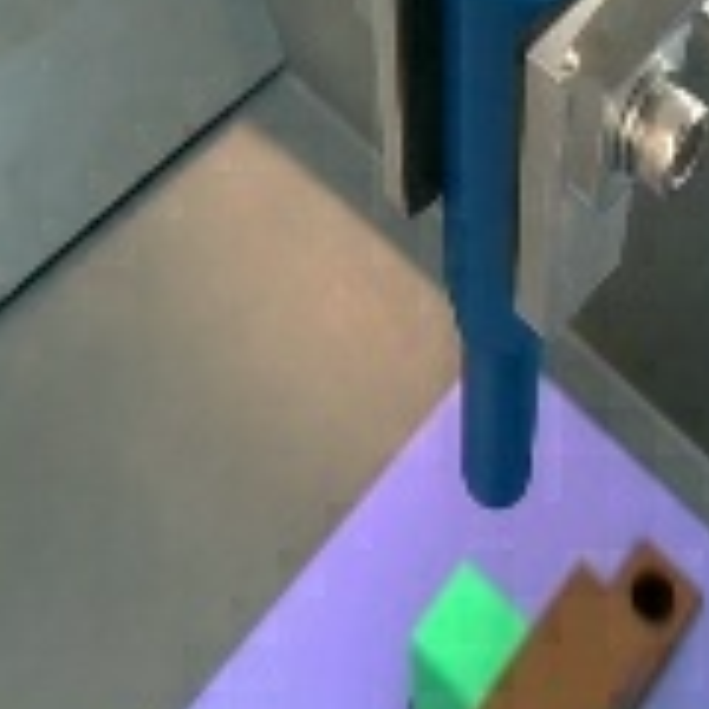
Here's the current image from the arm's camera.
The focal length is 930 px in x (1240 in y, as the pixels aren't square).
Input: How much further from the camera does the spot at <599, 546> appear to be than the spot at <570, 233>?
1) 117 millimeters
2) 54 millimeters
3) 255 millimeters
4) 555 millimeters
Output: 3
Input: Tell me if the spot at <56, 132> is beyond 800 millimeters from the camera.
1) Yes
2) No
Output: 2
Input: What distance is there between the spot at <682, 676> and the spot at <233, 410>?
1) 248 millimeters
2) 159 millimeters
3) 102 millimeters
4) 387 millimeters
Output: 1
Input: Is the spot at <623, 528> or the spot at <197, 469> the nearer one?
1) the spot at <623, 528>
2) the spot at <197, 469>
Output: 1
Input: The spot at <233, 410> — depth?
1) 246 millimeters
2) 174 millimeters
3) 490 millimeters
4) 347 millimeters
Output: 3
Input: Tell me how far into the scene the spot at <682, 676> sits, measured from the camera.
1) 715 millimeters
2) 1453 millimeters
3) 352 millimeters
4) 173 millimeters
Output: 3
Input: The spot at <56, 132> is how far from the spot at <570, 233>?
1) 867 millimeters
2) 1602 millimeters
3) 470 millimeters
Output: 3
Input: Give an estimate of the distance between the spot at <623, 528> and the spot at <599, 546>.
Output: 13 millimeters
